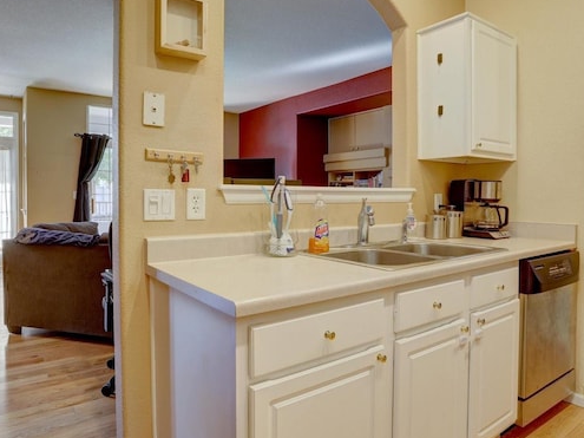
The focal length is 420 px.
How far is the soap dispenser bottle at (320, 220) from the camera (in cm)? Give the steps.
Endpoints: (318, 195), (318, 254)
True span ≈ 24.5 cm
Span in the image = 254 - 195 = 59 px
Depth = focal length × true span / span in the image = 420 × 24.5 / 59 = 174.4 cm
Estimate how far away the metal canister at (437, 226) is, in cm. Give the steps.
Endpoints: (435, 213), (435, 239)
True span ≈ 13.9 cm
Span in the image = 239 - 213 = 26 px
Depth = focal length × true span / span in the image = 420 × 13.9 / 26 = 224.5 cm
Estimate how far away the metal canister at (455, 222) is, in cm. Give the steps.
Endpoints: (454, 210), (454, 238)
True span ≈ 15.3 cm
Span in the image = 238 - 210 = 28 px
Depth = focal length × true span / span in the image = 420 × 15.3 / 28 = 229.5 cm
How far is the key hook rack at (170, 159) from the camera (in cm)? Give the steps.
Endpoints: (144, 151), (203, 162)
True span ≈ 20.9 cm
Span in the image = √((203 - 144)² + (162 - 151)²) = 60 px
Depth = focal length × true span / span in the image = 420 × 20.9 / 60 = 146.3 cm
